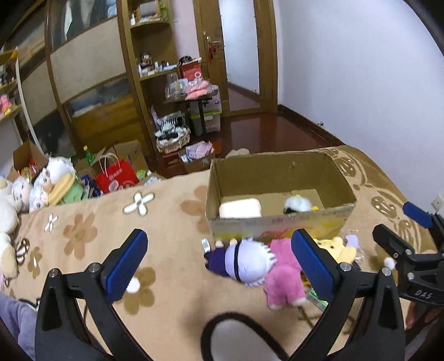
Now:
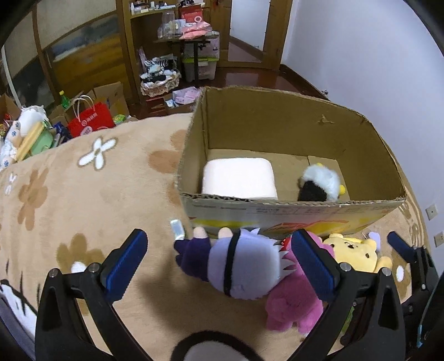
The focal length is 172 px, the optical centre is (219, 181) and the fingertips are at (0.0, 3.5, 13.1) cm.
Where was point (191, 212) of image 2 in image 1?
[214, 229]
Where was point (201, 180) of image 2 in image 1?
[218, 216]
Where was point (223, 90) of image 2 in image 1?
[225, 160]
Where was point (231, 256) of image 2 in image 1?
[237, 254]
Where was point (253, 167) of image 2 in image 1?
[248, 204]
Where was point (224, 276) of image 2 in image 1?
[234, 270]
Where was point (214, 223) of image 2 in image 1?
[227, 236]
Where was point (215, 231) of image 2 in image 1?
[228, 242]
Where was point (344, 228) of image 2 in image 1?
[316, 233]
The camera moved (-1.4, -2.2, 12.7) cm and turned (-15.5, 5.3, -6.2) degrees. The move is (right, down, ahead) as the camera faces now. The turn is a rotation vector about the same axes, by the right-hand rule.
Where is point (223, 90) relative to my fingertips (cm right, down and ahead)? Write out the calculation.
Match in image 1: (225, 160)
Lens distortion: too large to triangulate
Estimated depth ≈ 18.2 cm
Right of the camera ≈ 0.5 cm
Down from the camera ≈ -10.6 cm
From the fingertips = (right, down, depth) - fingertips = (0.5, -10.6, 18.2) - (0.0, 3.5, 13.1) = (0.5, -14.1, 5.1) cm
Between the fingers? no
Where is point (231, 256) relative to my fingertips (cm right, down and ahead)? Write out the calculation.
Match in image 1: (237, 254)
Lens distortion: small
Without the rotation = (237, 254) rotated by (15.5, -5.3, 6.2) degrees = (215, 204)
Shift in y = 204 - 256 = -52 px
Pixels from centre = 204 - 181 = 23 px
Depth = (focal length * move down - pixels from centre * move ahead) / shift = (172 * (-2.2) - 23 * 12.7) / (-52) = (-378.4 - 292.1) / (-52) = -670.5 / (-52) = 12.9 cm
Right of the camera ≈ 1.0 cm
Down from the camera ≈ 6.1 cm
From the fingertips = (right, down, depth) - fingertips = (1.0, 6.1, 12.9) - (0.0, 3.5, 13.1) = (1.0, 2.6, -0.2) cm
Between the fingers? no
